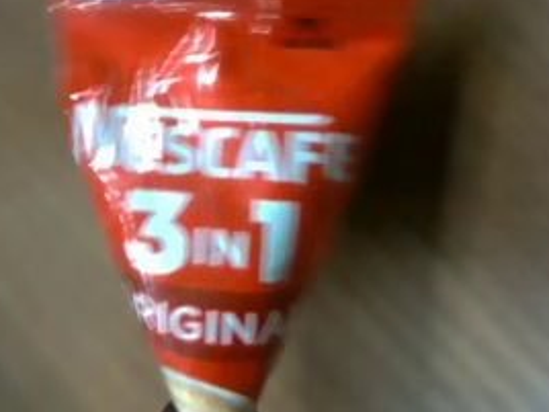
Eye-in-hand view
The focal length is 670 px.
Taking depth into account, what's the distance between the sachet at pixel [230, 173] and the point at [78, 320]? 11.6 cm
How much farther into the scene does the point at [50, 93] lie than the point at [80, 93]? 6.7 cm
Relative to the camera, is the sachet at pixel [230, 173] farther off than the point at [78, 320]? (Y/N) N
Would you say the point at [21, 253] or the point at [406, 195] is farther from the camera? the point at [21, 253]
